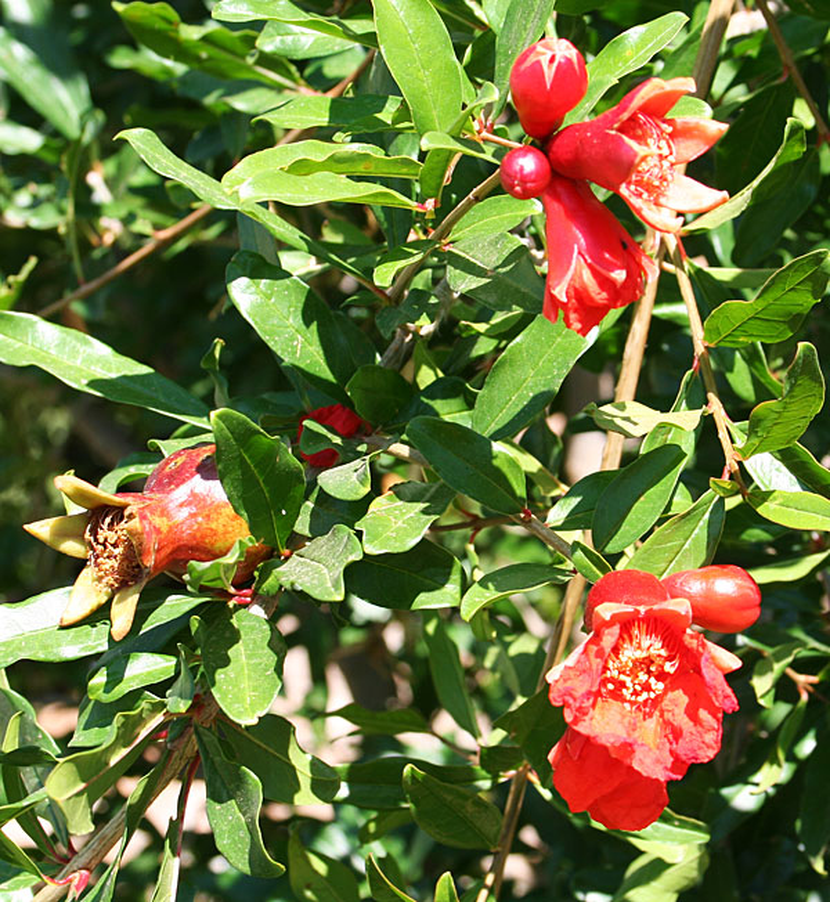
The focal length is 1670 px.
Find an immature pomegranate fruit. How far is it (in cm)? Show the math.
Position in the image: (145, 533)
Opposite edges: (57, 549), (226, 500)
Span in the image = sqrt((226 - 57)^2 + (549 - 500)^2) = 176 px
Real span: about 4.5 cm
Distance from the camera = focal length * real span / span in the image = 1670 * 4.5 / 176 = 42.7 cm
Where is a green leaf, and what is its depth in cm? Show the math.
Position in the image: (234, 810)
Opposite edges: (199, 726), (259, 876)
Span in the image = sqrt((259 - 199)^2 + (876 - 726)^2) = 162 px
Real span: about 4.1 cm
Distance from the camera = focal length * real span / span in the image = 1670 * 4.1 / 162 = 42.3 cm
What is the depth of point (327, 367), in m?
0.47
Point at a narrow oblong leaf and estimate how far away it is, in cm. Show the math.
Position in the image: (257, 476)
Opposite edges: (224, 408), (287, 540)
Span in the image = sqrt((287 - 224)^2 + (540 - 408)^2) = 146 px
Real span: about 3.7 cm
Distance from the camera = focal length * real span / span in the image = 1670 * 3.7 / 146 = 42.3 cm
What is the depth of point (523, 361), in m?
0.46
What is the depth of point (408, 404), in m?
0.48
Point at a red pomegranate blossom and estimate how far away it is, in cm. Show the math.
Position in the image: (637, 707)
Opposite edges: (606, 826), (664, 588)
Span in the image = sqrt((664 - 606)^2 + (826 - 588)^2) = 245 px
Real span: about 5.9 cm
Distance from the camera = focal length * real span / span in the image = 1670 * 5.9 / 245 = 40.2 cm
